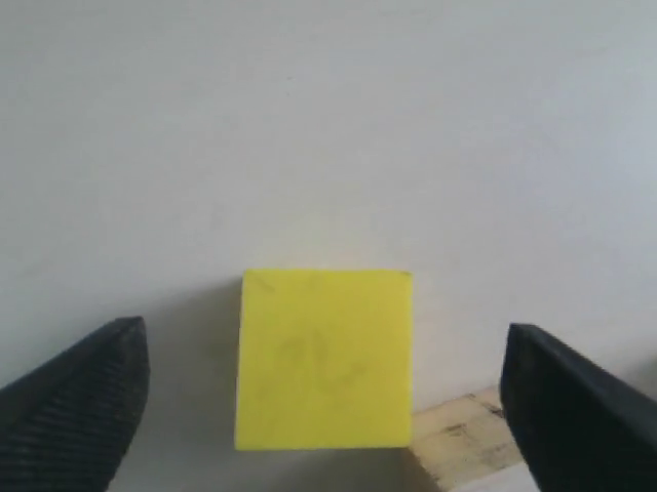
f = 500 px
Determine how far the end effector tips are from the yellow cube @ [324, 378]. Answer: 55 mm
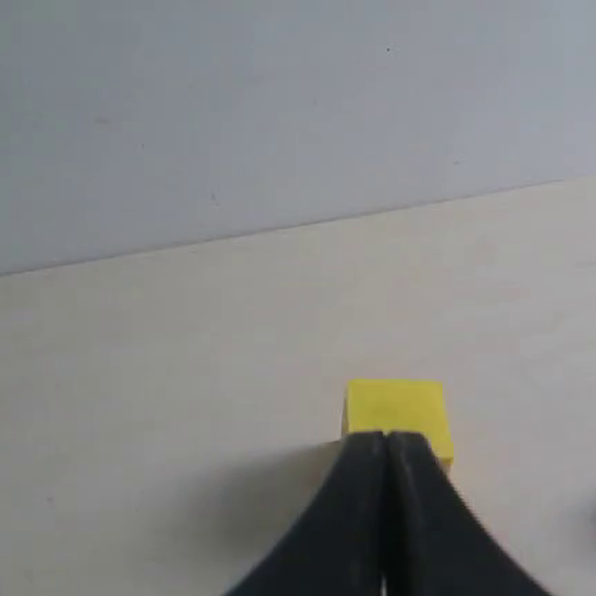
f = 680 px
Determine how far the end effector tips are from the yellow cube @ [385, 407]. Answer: 296 mm
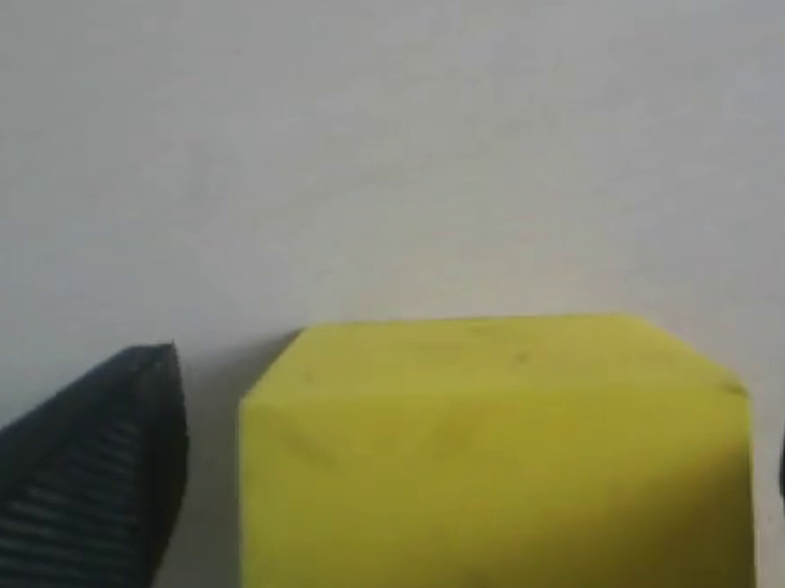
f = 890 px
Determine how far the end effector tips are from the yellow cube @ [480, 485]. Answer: 20 mm
